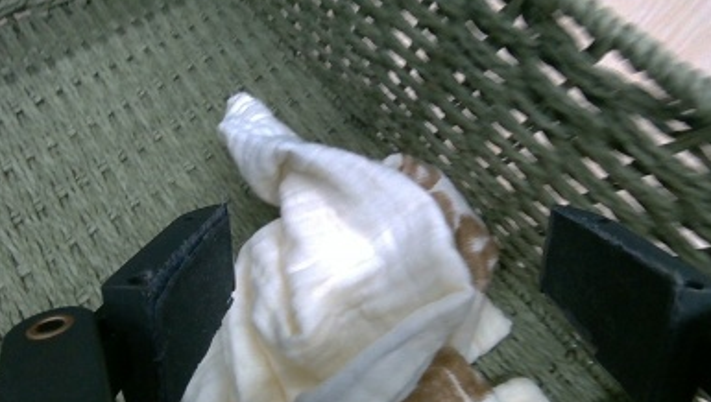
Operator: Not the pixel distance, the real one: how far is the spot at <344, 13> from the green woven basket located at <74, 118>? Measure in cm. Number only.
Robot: 15.1
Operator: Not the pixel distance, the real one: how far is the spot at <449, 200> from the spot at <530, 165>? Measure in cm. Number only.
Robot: 3.6
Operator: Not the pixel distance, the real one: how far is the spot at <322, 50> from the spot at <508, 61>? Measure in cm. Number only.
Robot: 10.8
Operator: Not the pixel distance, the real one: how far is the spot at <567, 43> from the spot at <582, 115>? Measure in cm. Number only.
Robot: 2.0
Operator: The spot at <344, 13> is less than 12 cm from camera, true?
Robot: No
